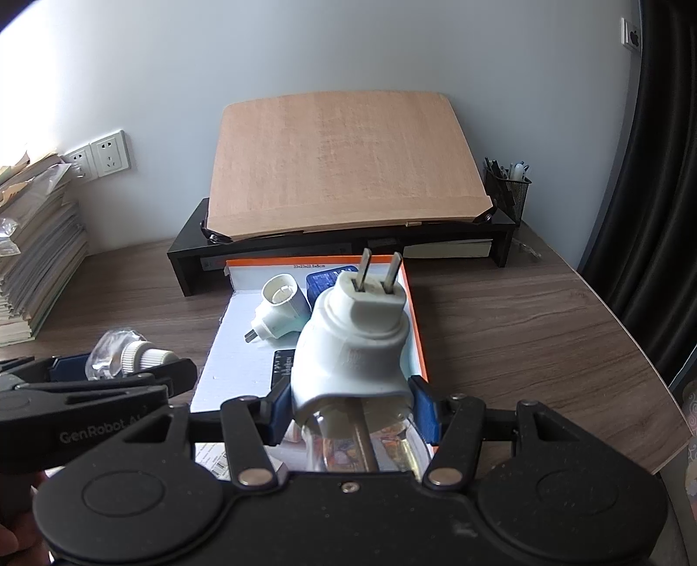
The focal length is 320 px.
the spot at pixel (x=116, y=211) minus the spot at pixel (x=229, y=340) depth: 174 mm
the spot at pixel (x=173, y=292) depth (from camera): 449 mm
distance from camera to the spot at pixel (x=608, y=251): 650 mm
the spot at pixel (x=282, y=257) depth value: 453 mm
dist the spot at pixel (x=83, y=348) to the spot at pixel (x=229, y=340): 251 mm
the spot at pixel (x=170, y=90) depth estimate: 420 mm
the spot at pixel (x=116, y=211) → the spot at pixel (x=173, y=292) length: 305 mm
